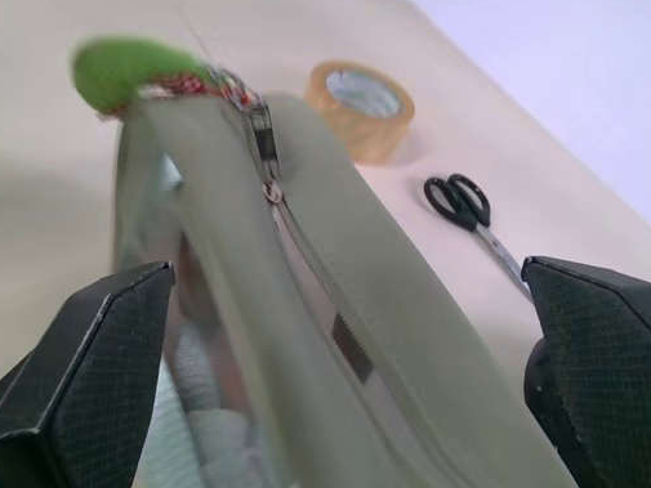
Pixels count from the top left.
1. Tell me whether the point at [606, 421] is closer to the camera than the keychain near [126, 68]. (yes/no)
yes
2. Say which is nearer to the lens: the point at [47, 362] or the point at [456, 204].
The point at [47, 362].
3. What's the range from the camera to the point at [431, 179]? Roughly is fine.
Around 19 inches.
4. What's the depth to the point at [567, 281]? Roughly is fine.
Somewhere near 4 inches.
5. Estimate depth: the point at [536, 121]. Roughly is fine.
That's 28 inches.
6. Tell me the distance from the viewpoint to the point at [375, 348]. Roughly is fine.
Maybe 5 inches.
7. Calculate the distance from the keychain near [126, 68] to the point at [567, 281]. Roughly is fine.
Somewhere around 7 inches.
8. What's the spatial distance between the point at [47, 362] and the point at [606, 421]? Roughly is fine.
The distance is about 3 inches.
